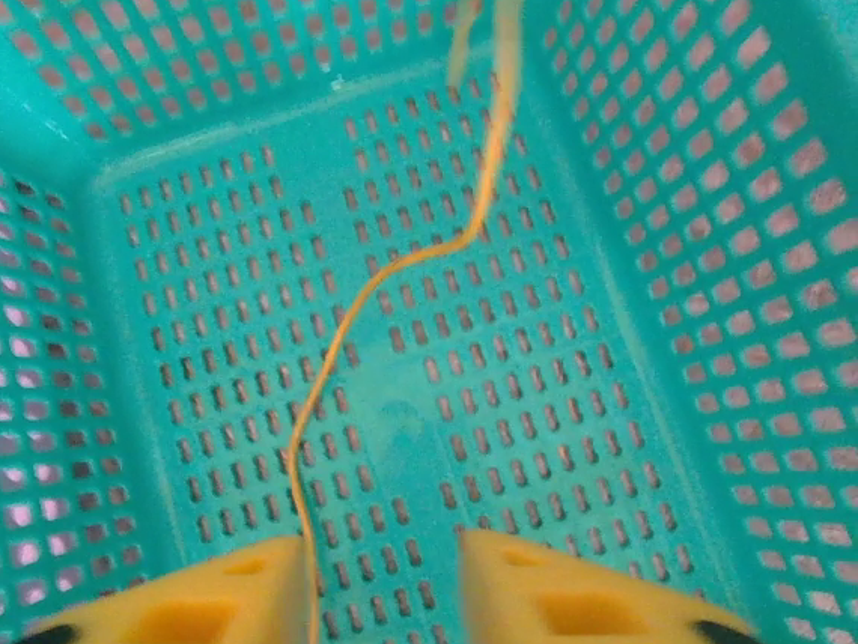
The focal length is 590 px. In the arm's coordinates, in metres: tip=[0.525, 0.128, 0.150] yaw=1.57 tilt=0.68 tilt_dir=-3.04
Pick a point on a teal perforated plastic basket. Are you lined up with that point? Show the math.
Teal perforated plastic basket: at (160, 173)
Where the gripper would land if lowered straight down: (411, 513)
Offset right in the image ≈ -0.100 m
Offset up in the image ≈ 0.137 m
Image right, in the arm's axes = (cos(yaw), sin(yaw)) = (cos(1.57), sin(1.57)) = (0.001, 1.000)
Image up, in the arm's axes = (-sin(yaw), cos(yaw)) = (-1.000, 0.001)
Move = offset right * image right + offset up * image up = -0.100 * (0.001, 1.000) + 0.137 * (-1.000, 0.001) = (-0.137, -0.100) m
Target = tip + move = (0.525, 0.128) + (-0.137, -0.100) = (0.388, 0.028) m
Distance to move = sqrt((-0.137)^2 + (-0.100)^2) = 0.170 m
Lined up (within 0.02 m)? 0.170 >= 0.02, so no
